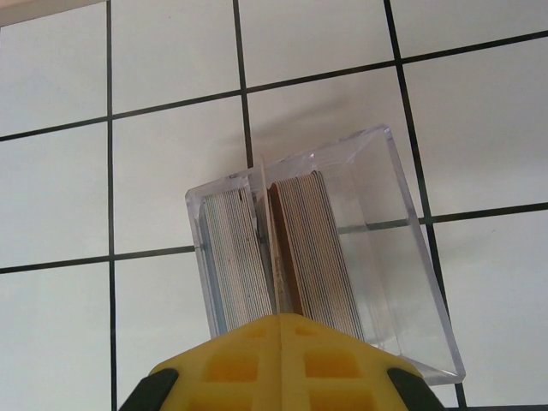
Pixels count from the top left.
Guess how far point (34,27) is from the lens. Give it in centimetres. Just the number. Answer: 26.7
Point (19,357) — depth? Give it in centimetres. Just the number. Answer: 22.4
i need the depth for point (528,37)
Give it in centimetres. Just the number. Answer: 19.7
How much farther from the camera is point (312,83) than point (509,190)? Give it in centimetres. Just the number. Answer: 3.1
